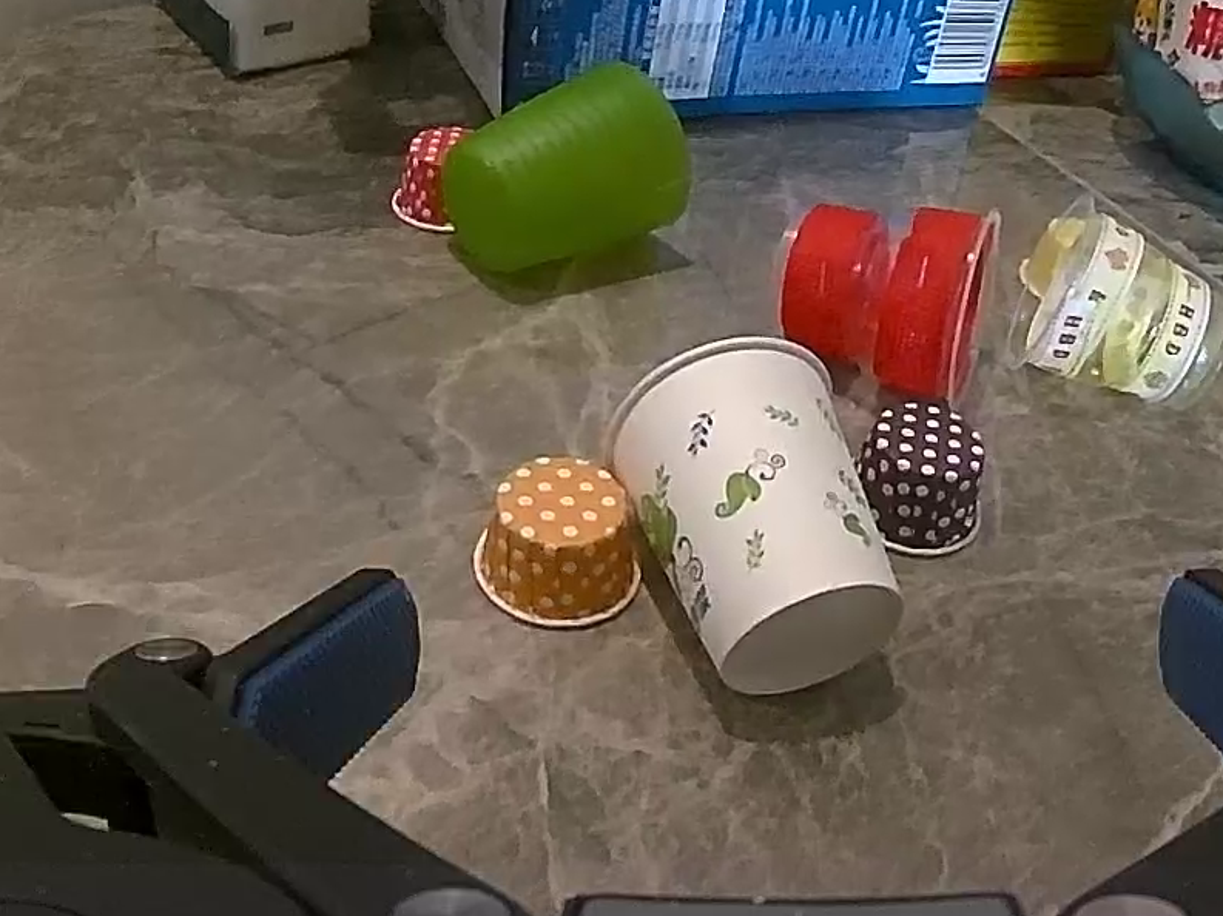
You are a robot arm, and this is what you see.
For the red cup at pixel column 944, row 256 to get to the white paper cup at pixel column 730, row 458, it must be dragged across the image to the left.
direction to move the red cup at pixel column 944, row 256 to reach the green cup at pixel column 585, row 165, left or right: left
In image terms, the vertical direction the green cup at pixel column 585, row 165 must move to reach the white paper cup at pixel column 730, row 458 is down.
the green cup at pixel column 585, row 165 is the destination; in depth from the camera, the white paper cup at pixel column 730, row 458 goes farther
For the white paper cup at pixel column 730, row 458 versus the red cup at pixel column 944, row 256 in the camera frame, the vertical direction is down.
